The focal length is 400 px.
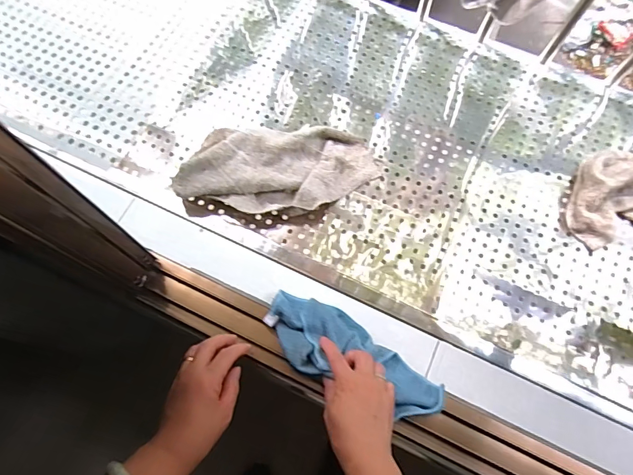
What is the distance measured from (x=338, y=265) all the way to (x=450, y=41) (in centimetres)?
46.7

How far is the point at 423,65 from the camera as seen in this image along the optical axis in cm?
70.6

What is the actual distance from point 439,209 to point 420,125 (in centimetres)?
15.4

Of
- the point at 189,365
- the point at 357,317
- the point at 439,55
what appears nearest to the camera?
the point at 189,365

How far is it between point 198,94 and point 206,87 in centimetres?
1.7

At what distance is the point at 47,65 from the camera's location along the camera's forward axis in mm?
700

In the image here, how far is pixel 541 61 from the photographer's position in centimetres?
70.3

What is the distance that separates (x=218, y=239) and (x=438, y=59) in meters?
0.494

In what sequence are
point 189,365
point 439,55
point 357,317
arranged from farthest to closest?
point 439,55 > point 357,317 > point 189,365

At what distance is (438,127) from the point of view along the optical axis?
66.9 cm

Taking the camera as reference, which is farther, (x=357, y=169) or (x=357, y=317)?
(x=357, y=169)

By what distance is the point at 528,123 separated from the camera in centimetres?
66.8

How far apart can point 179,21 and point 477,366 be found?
76.4cm

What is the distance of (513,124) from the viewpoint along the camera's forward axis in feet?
2.204

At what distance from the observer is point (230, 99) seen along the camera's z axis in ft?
2.211

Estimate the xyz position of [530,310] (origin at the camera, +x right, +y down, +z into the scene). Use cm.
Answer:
(30.0, 10.3, 56.3)

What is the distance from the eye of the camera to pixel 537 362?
1.775 ft

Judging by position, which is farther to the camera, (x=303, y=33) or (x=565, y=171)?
(x=303, y=33)

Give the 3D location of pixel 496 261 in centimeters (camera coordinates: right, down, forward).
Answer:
(26.5, 3.6, 59.0)

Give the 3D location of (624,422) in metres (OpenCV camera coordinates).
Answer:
(0.395, 0.237, 0.515)

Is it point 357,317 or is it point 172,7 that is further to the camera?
point 172,7

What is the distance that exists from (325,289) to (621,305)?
0.414 meters

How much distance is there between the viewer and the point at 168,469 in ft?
1.218
